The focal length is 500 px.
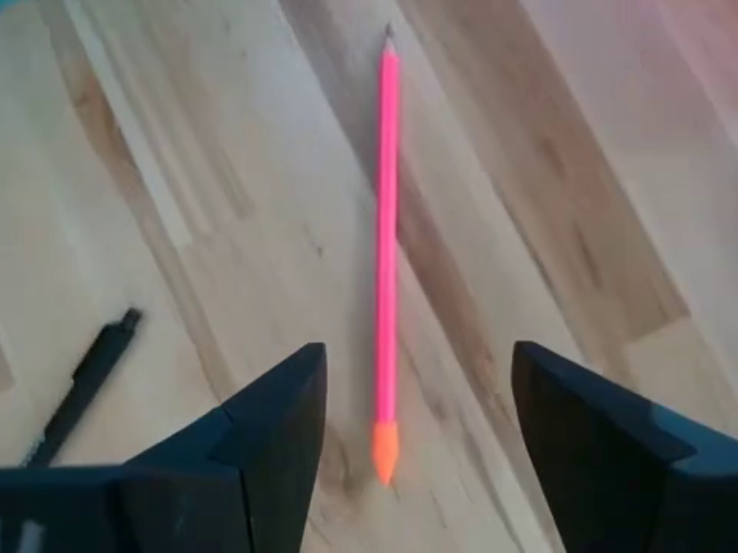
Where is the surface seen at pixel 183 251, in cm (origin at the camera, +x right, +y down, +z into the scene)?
(-8.0, -1.1, 21.6)

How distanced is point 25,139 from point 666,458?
0.888 feet

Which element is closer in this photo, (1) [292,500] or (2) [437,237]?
(1) [292,500]

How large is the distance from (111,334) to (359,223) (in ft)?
0.38

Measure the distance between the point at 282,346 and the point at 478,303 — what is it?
0.08 meters

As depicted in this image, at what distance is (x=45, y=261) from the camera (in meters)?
0.23

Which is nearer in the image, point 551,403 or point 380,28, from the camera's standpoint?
point 551,403

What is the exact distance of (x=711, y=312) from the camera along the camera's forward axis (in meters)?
0.18

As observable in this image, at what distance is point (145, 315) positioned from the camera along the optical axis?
0.712 feet

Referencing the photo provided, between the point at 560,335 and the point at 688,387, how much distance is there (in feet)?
0.17

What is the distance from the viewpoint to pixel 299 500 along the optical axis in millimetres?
82

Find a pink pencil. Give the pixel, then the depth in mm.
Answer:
[385,255], 199 mm

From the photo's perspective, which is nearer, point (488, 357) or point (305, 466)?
point (305, 466)

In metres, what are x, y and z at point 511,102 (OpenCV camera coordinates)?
(0.057, -0.070, 0.199)

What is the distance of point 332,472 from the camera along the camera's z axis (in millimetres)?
203

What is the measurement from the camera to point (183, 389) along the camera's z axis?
0.21m

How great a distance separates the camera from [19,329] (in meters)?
0.23

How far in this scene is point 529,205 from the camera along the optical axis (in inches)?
7.73

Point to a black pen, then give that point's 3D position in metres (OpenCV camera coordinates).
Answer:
(86, 386), at (-0.122, 0.048, 0.217)
